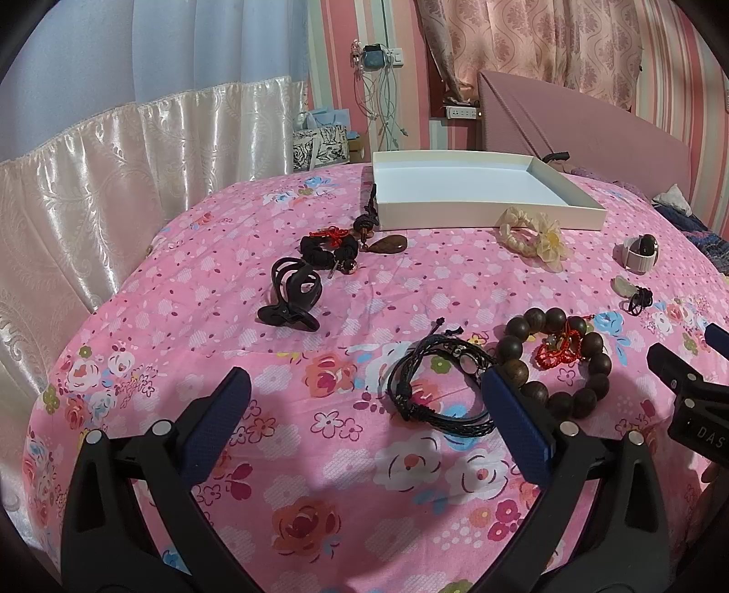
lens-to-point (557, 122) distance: 0.944 metres.
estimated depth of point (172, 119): 0.346 metres.
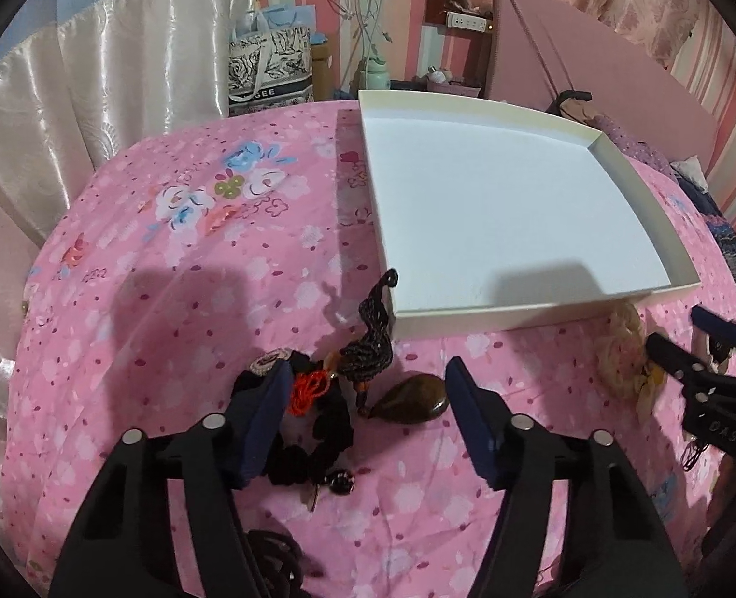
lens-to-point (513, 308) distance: 0.134 metres.
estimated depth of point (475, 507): 0.117 metres.
